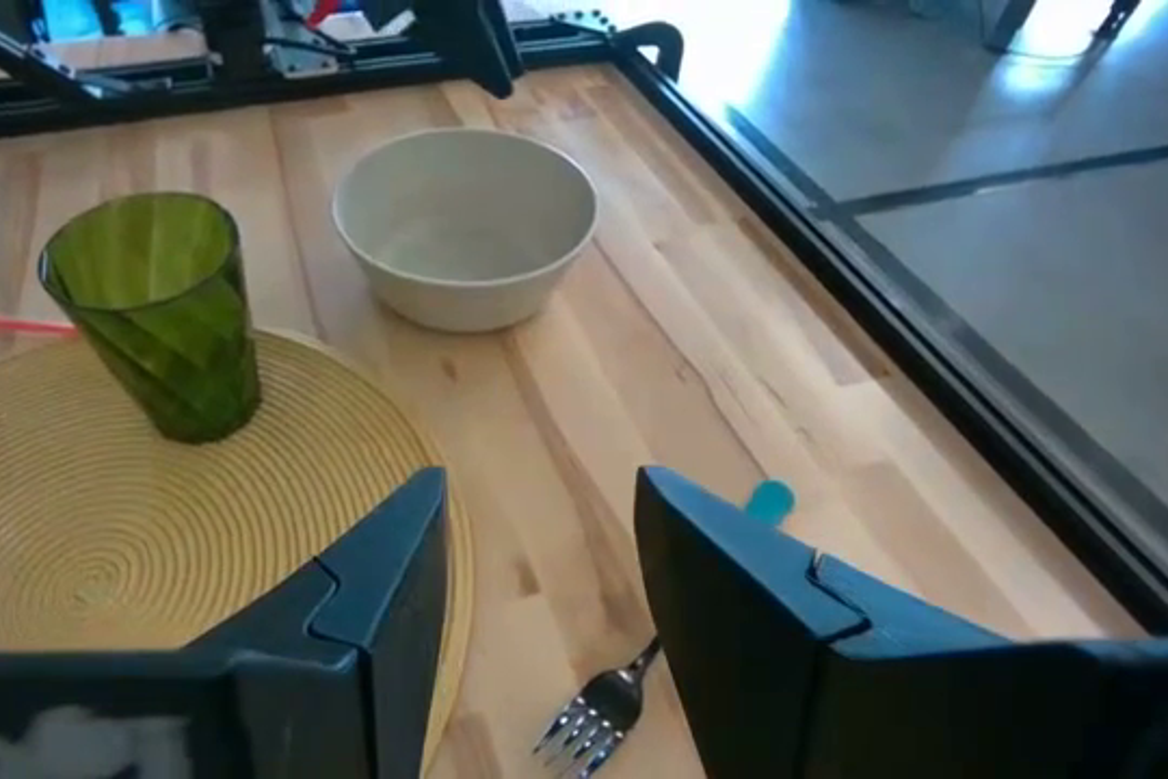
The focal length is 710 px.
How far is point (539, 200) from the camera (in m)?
0.494
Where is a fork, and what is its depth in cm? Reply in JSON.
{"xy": [587, 732], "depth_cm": 30.0}
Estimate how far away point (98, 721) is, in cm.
3.4
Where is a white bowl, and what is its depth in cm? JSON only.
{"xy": [466, 204], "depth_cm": 51.7}
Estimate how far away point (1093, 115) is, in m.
2.442
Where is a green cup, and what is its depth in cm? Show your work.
Location: (139, 271)
Edges: (101, 207), (257, 403)
Apparent size = √((257 - 101)² + (403 - 207)²) = 251 px
Physical size ≈ 12.6 cm
Distance = focal length · physical size / apparent size = 710 · 12.6 / 251 = 35.6 cm
